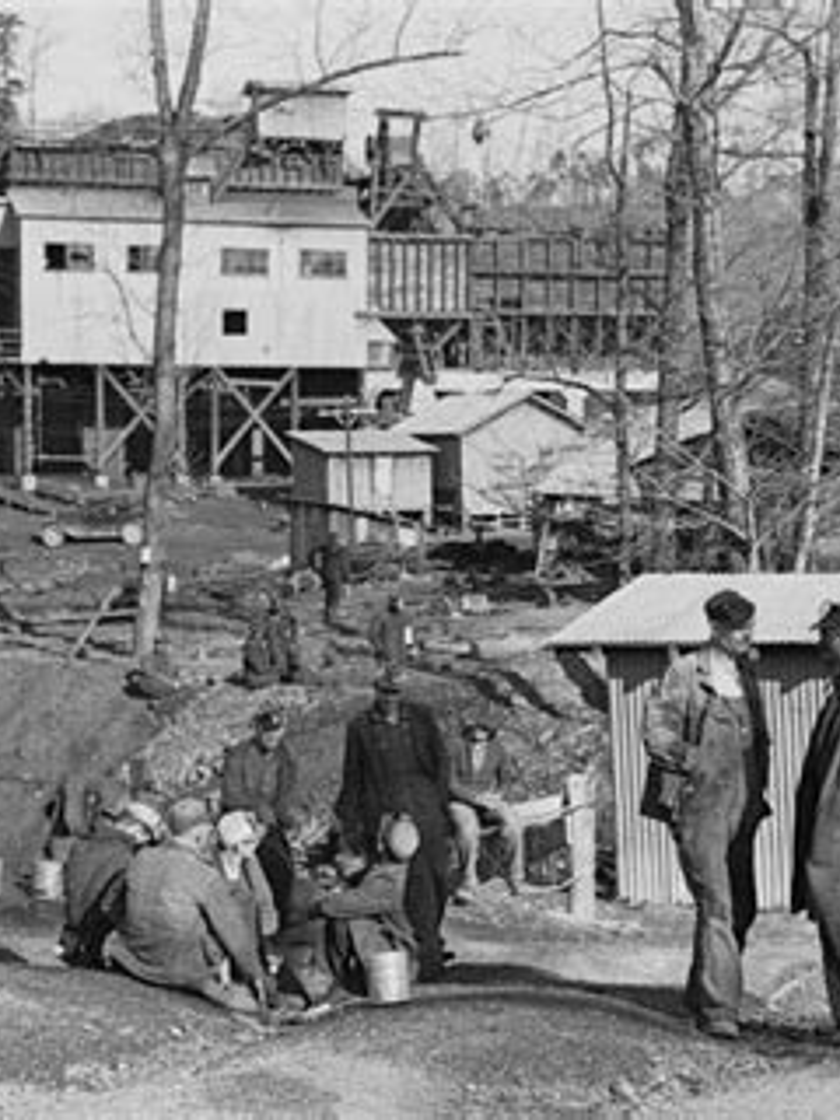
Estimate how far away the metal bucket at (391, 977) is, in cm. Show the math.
Opposite edges: (387, 949), (387, 1005)
True size ≈ 27.7 cm
Size in pixels = 1005 − 949 = 56 px
Focal length ≈ 2120 px
Distance from the camera = focal length × true size ÷ size in pixels = 2120 × 27.7 ÷ 56 = 1048.6 cm
